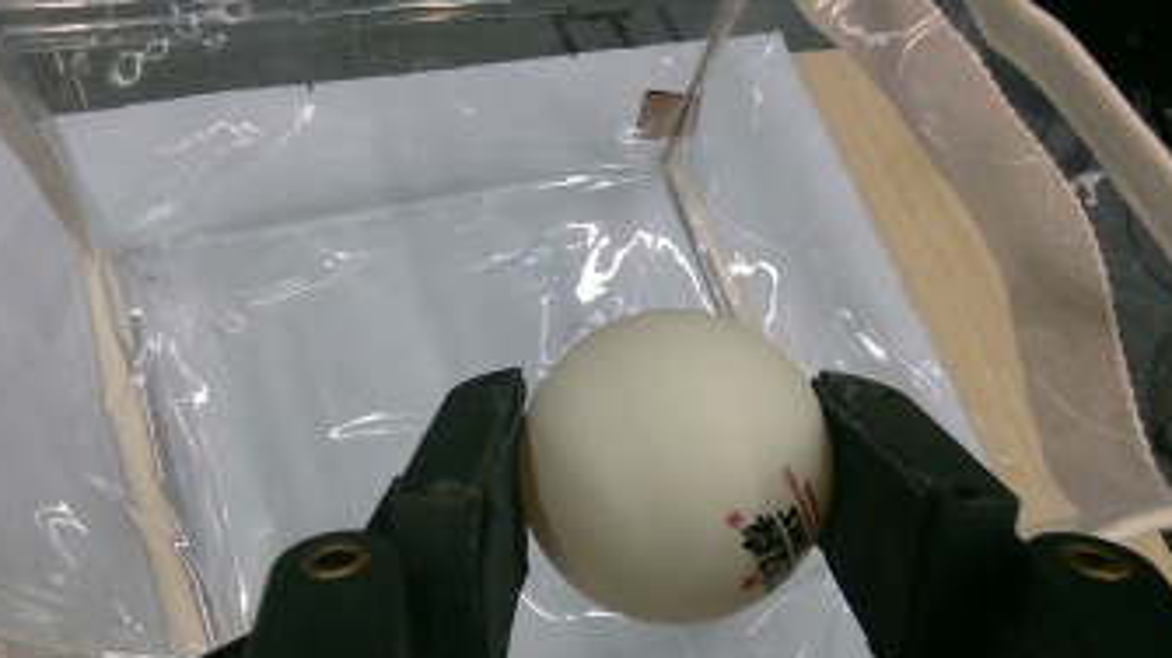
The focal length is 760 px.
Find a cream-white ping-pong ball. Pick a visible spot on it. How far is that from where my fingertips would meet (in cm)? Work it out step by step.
Where the fingertips would meet: at (667, 432), depth ~ 11.2 cm
Cream-white ping-pong ball: at (676, 463), depth ~ 7.9 cm
Forward = object depth - fingertip depth = 7.9 - 11.2 = -3.3 cm
Right of the fingertips ~ -0.2 cm
Down from the fingertips ~ 0.1 cm
Total distance = sqrt(forward**2 + right**2 + down**2) = sqrt((-3.3)**2 + (-0.2)**2 + 0.1**2) = 3.3 cm
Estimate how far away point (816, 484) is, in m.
0.085
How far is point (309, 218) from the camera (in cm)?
31.1
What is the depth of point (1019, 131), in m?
0.175
